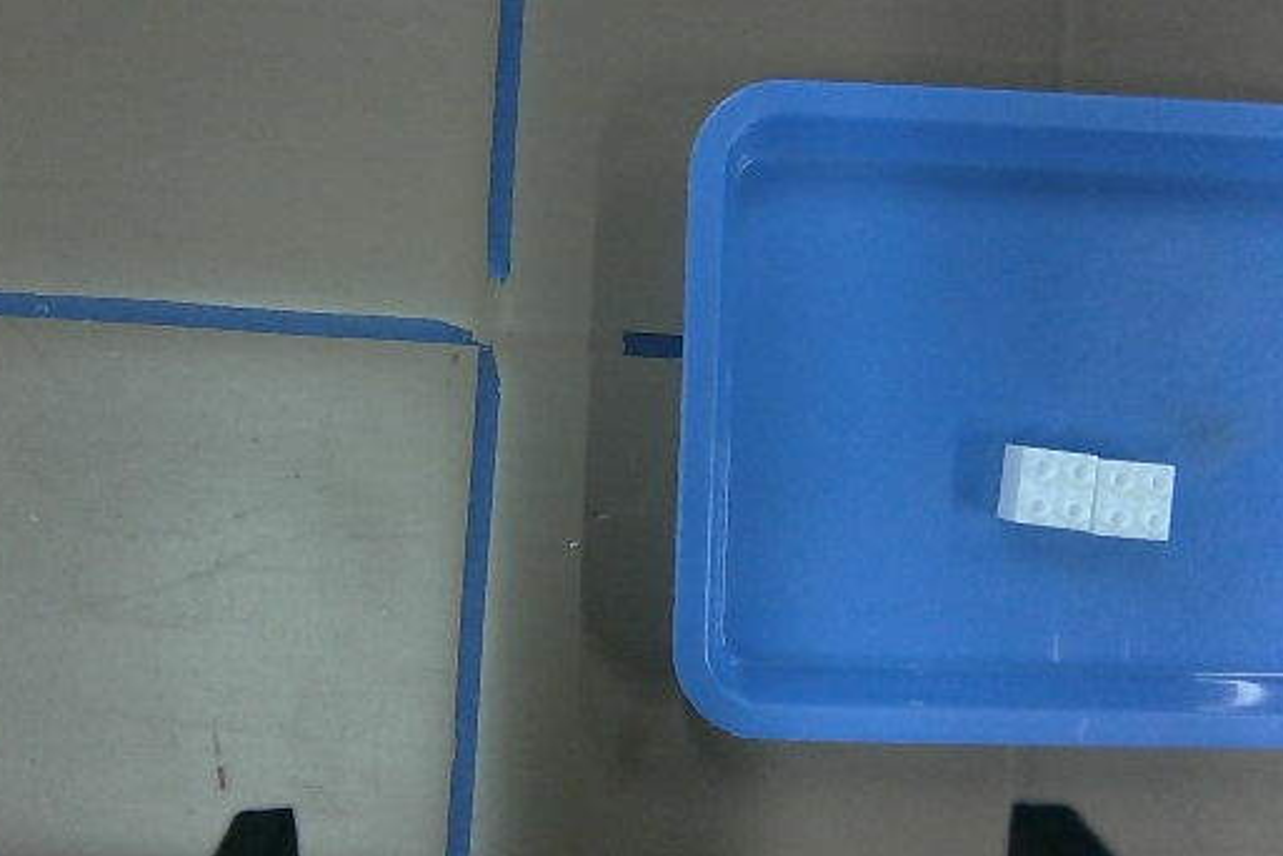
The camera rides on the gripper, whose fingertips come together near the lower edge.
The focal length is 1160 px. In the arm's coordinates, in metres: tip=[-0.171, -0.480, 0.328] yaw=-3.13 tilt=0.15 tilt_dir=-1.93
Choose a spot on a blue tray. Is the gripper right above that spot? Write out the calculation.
Blue tray: at (939, 274)
Spot straight below the gripper: (563, 554)
Offset right in the image ~ 0.165 m
Offset up in the image ~ 0.119 m
Image right, in the arm's axes = (cos(yaw), sin(yaw)) = (cos(-3.13), sin(-3.13)) = (-1.000, -0.012)
Image up, in the arm's axes = (-sin(yaw), cos(yaw)) = (0.012, -1.000)
Move = offset right * image right + offset up * image up = 0.165 * (-1.000, -0.012) + 0.119 * (0.012, -1.000) = (-0.164, -0.121) m
Target = tip + move = (-0.171, -0.480) + (-0.164, -0.121) = (-0.335, -0.601) m
Distance to move = sqrt((-0.164)**2 + (-0.121)**2) = 0.204 m
Lined up (within 0.02 m)? 0.204 >= 0.02, so no
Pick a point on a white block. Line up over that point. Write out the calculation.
White block: at (1049, 486)
Spot straight below the gripper: (563, 554)
Offset right in the image ~ 0.203 m
Offset up in the image ~ 0.027 m
Image right, in the arm's axes = (cos(yaw), sin(yaw)) = (cos(-3.13), sin(-3.13)) = (-1.000, -0.012)
Image up, in the arm's axes = (-sin(yaw), cos(yaw)) = (0.012, -1.000)
Move = offset right * image right + offset up * image up = 0.203 * (-1.000, -0.012) + 0.027 * (0.012, -1.000) = (-0.203, -0.029) m
Target = tip + move = (-0.171, -0.480) + (-0.203, -0.029) = (-0.374, -0.509) m
Distance to move = sqrt((-0.203)**2 + (-0.029)**2) = 0.205 m
Lined up already (within 0.02 m)? 0.205 >= 0.02, so no
